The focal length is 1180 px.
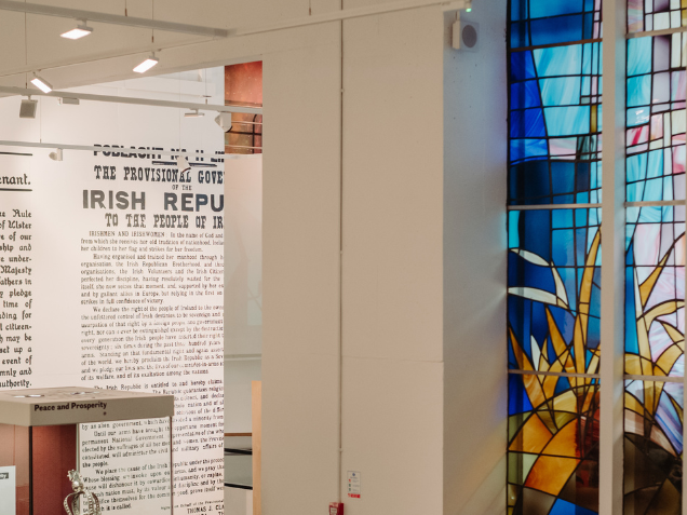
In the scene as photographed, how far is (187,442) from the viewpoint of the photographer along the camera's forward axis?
1201 cm

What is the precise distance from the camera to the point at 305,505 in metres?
8.19

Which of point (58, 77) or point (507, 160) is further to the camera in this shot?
point (58, 77)

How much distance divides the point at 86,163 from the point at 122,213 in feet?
2.01

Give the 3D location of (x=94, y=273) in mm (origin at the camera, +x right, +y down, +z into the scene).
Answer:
(-2474, 161, 11733)

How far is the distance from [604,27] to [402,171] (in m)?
1.53

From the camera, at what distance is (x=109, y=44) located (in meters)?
9.77

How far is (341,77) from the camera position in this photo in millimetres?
8076

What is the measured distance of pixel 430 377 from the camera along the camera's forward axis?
750cm

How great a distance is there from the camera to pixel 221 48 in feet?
29.0

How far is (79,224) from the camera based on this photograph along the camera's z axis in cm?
1169

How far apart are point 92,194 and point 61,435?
5277 mm

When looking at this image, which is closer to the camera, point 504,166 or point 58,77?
point 504,166

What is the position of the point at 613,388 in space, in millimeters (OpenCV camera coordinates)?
(1586, 770, 6975)

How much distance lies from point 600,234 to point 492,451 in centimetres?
159

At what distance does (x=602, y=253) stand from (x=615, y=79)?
1.04 m

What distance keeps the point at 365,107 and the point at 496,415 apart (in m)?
2.23

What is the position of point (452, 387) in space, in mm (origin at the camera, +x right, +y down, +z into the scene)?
(688, 822, 7502)

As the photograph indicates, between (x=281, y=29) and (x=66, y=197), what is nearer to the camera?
(x=281, y=29)

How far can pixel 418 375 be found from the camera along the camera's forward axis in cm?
756

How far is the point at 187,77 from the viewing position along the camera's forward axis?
482 inches
